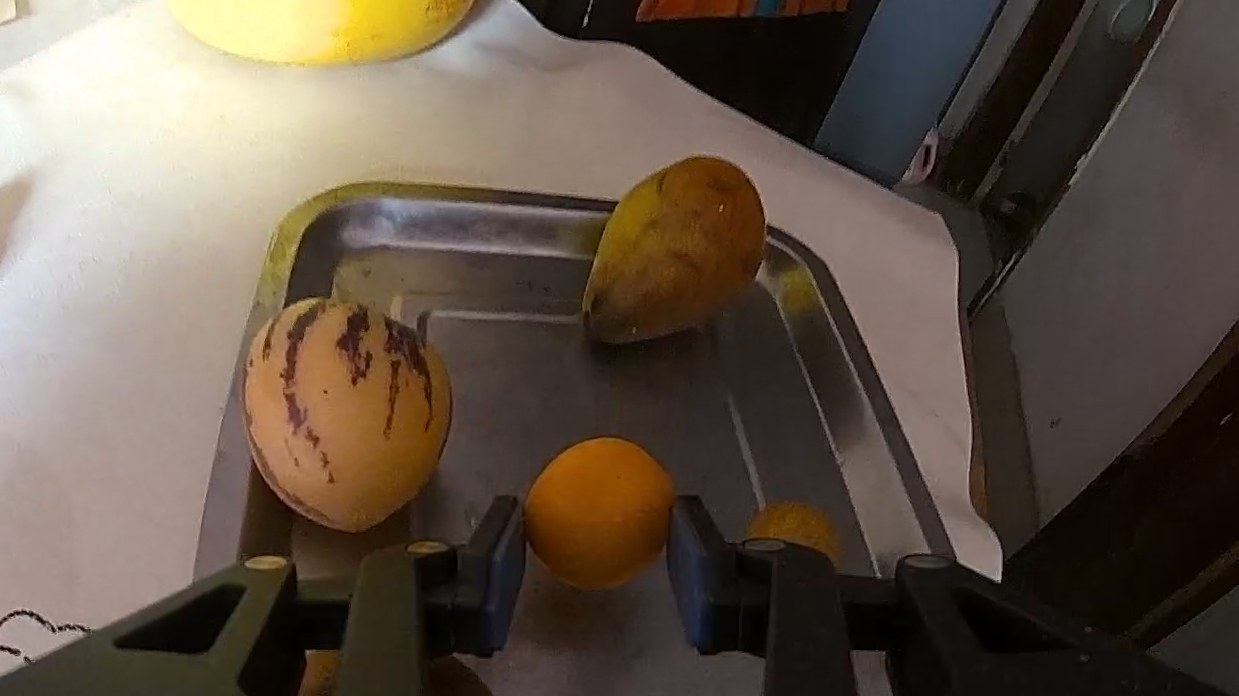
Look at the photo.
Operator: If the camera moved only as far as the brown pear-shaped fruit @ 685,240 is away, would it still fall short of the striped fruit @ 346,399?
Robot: no
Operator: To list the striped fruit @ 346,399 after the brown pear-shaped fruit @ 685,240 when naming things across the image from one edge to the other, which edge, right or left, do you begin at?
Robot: right
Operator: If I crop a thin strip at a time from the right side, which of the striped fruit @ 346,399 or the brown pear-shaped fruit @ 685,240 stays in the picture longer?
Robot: the striped fruit
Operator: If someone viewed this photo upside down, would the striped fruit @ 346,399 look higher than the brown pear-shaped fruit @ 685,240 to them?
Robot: yes
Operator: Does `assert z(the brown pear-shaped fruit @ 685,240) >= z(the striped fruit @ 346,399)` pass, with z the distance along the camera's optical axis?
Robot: yes
